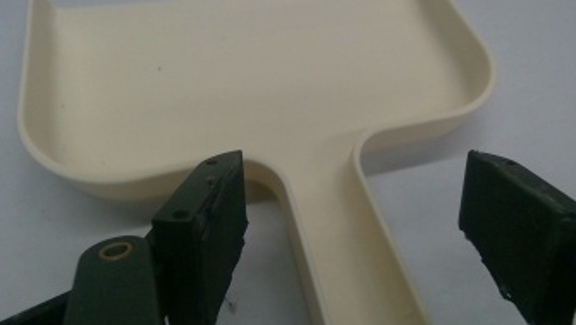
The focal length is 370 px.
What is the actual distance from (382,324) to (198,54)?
0.427 feet

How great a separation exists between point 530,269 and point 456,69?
11.7cm

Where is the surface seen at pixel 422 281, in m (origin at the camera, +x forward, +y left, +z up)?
(0.119, -0.044, -0.039)

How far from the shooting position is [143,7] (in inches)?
7.06

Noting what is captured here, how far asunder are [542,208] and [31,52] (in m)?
0.18

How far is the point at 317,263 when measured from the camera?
0.396 ft

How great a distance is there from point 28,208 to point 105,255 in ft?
0.26

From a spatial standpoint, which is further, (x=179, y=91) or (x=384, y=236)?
(x=179, y=91)

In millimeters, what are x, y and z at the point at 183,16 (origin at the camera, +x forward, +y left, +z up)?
(178, 48, 68)

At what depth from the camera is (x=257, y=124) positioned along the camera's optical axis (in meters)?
0.15

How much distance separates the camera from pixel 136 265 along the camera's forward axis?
2.48 inches

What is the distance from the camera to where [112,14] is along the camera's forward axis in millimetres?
176

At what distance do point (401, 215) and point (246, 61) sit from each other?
9.3cm

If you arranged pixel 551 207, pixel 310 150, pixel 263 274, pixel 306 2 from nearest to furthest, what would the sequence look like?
pixel 551 207
pixel 263 274
pixel 310 150
pixel 306 2

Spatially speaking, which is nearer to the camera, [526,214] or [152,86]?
[526,214]

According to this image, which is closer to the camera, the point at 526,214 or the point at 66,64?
the point at 526,214

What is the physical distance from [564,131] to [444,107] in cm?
5.4

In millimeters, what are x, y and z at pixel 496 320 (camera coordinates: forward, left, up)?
(113, -67, -51)

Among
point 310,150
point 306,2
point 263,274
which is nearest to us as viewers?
point 263,274

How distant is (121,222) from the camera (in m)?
0.13

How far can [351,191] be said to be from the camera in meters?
0.13

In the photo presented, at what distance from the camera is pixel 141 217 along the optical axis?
0.13 meters

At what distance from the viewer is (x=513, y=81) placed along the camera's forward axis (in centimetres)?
16.8
